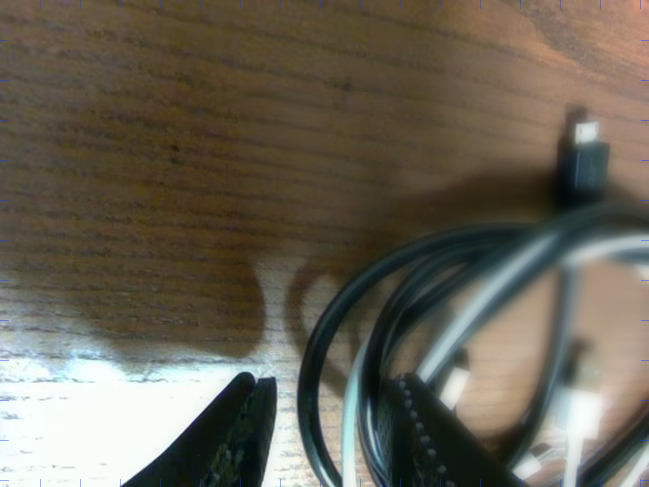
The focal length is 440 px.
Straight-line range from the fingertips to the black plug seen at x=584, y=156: 0.089 m.
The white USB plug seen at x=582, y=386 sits 0.092 m from the gripper's fingertips.
